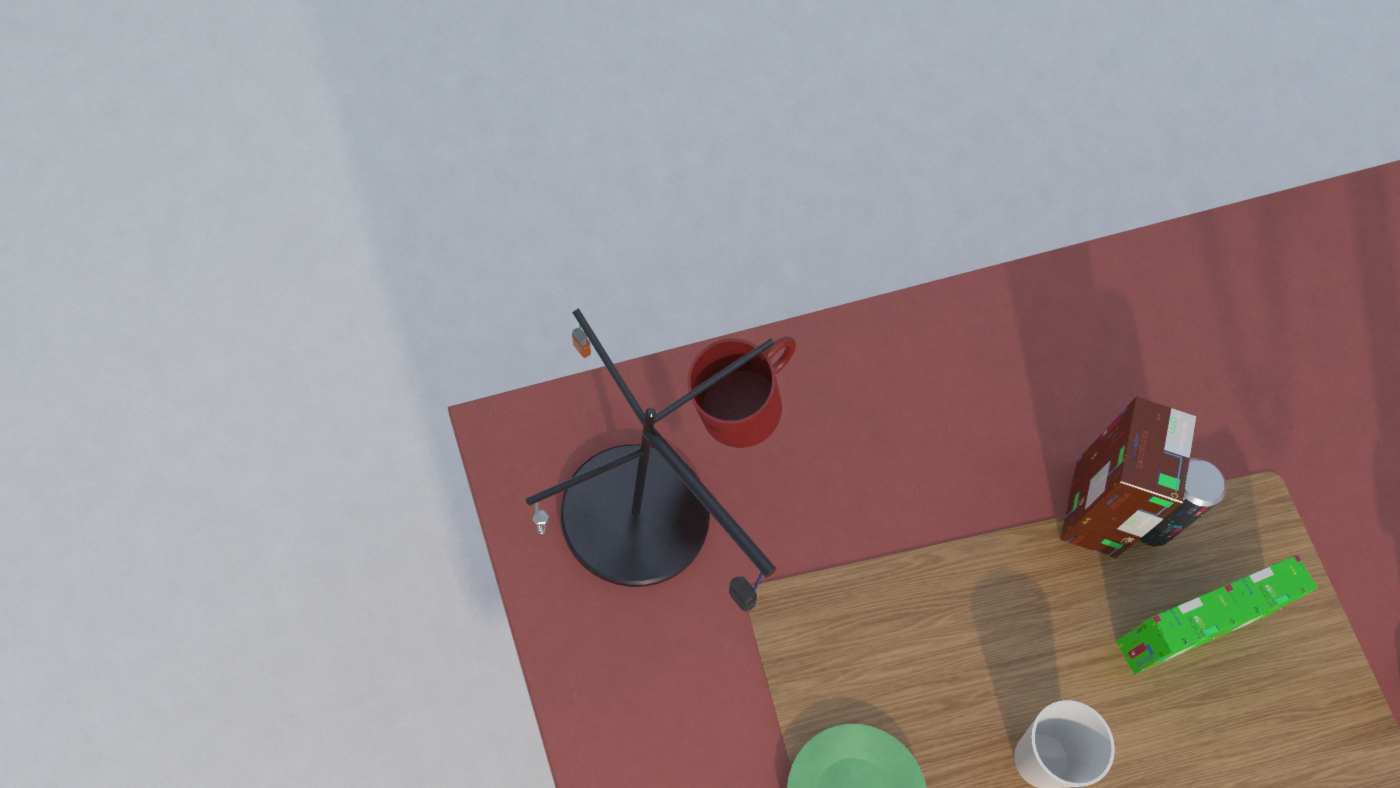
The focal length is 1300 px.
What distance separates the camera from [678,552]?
4.495 feet

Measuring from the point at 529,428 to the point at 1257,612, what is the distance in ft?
2.559

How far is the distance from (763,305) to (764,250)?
12.7 centimetres

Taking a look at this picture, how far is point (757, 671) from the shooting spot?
133.8 centimetres

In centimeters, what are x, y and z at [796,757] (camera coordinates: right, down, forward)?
(9.5, 35.8, 128.3)

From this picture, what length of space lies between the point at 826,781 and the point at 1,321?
1865 mm

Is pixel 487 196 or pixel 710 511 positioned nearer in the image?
pixel 710 511

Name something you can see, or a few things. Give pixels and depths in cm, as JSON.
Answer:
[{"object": "cup", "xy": [1065, 747], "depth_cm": 132.4}, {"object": "box", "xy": [1129, 478], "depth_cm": 127.9}]

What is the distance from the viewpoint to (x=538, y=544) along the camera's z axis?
1.374 metres

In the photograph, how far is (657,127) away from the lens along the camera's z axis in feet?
8.953

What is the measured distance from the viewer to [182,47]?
270.0cm

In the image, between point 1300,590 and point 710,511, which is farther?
point 1300,590

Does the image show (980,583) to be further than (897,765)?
Yes

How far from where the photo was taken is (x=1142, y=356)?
1546 millimetres

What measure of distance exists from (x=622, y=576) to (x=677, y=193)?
1.440 metres

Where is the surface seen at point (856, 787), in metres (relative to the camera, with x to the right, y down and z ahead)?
(0.155, 0.390, 1.291)

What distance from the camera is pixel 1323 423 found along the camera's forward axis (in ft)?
5.021

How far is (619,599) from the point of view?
1356 millimetres
